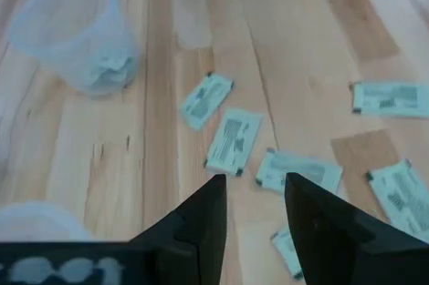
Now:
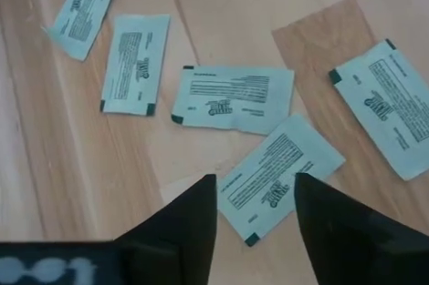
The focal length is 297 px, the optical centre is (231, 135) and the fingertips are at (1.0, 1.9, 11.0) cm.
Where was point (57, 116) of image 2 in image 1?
[170, 162]
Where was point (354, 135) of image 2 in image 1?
[379, 217]
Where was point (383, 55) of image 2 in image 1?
[403, 169]
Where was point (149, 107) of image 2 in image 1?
[238, 171]
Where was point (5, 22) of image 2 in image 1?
[148, 96]
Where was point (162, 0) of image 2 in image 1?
[259, 104]
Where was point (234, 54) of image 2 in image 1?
[303, 148]
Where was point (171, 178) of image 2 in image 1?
[246, 222]
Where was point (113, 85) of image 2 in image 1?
[216, 151]
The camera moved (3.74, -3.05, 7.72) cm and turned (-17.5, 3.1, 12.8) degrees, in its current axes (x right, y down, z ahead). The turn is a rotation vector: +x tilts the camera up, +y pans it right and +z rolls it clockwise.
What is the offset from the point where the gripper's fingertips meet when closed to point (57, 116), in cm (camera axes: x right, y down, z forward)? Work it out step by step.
Match in image 1: (170, 162)
Lens distortion: small
With the camera's turn undone = (170, 162) rotated by (17.5, -3.1, -12.8) degrees = (150, 86)
Parallax in x = 150 - 57 = 93 px
Pixels from centre = 150 - 231 = -81 px
Depth = (focal length × move right - pixels from centre × move ahead) / parallax = (297 × 3.74 - (-81) × 7.72) / 93 = (1110.78 - (-625.32)) / 93 = 1736.1 / 93 = 18.7 cm
Right of the camera = (x - centre x) × depth / focal length = (57 - 231) × 18.7 / 297 = -11.0 cm
Down from the camera = (y - centre y) × depth / focal length = (116 - 135) × 18.7 / 297 = -1.2 cm
From the fingertips = (right, down, depth) - fingertips = (-11.0, -1.2, 18.7) - (1.0, 1.9, 11.0) = (-12.0, -3.1, 7.7) cm
Would closing now pinch that exact spot? no
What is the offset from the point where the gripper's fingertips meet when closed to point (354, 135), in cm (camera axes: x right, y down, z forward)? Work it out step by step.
Match in image 1: (379, 217)
Lens distortion: small
With the camera's turn undone = (379, 217) rotated by (17.5, -3.1, -12.8) degrees = (361, 93)
Parallax in y = 93 - 135 = -42 px
Pixels from centre = 93 - 135 = -42 px
Depth = (focal length × move down - pixels from centre × move ahead) / parallax = (297 × (-3.05) - (-42) × 7.72) / (-42) = (-905.85 - (-324.24)) / (-42) = -581.61 / (-42) = 13.8 cm
Right of the camera = (x - centre x) × depth / focal length = (354 - 231) × 13.8 / 297 = 5.7 cm
Down from the camera = (y - centre y) × depth / focal length = (135 - 135) × 13.8 / 297 = 0.0 cm
From the fingertips = (right, down, depth) - fingertips = (5.7, 0.0, 13.8) - (1.0, 1.9, 11.0) = (4.7, -1.9, 2.8) cm
Would closing now pinch that exact spot? no
